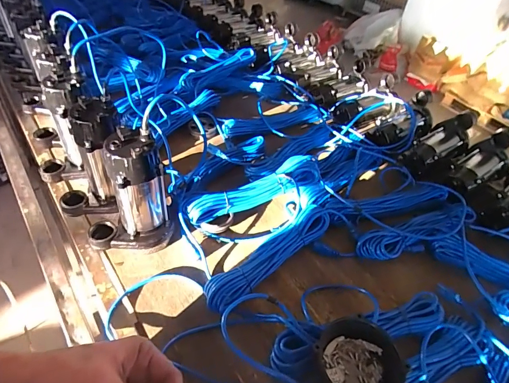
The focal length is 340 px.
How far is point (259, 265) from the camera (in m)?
0.696
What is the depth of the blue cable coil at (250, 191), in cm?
81.0
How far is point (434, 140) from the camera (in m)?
0.937
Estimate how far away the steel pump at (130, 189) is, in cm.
65.6
